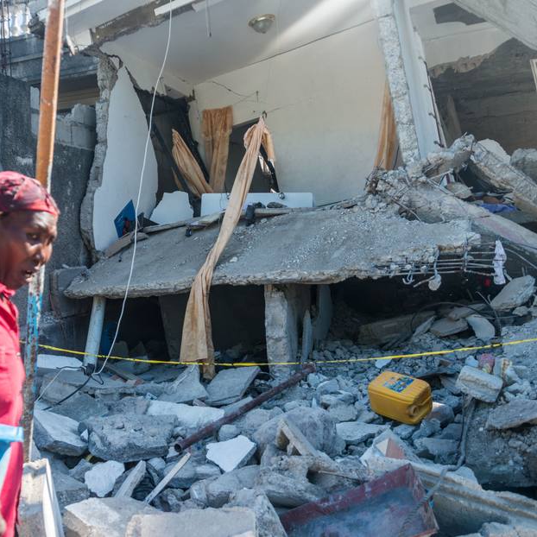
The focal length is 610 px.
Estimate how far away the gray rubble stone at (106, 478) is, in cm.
400.8
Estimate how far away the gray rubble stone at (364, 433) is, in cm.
434.4
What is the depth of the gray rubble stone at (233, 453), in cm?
407.0
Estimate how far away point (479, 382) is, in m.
3.965
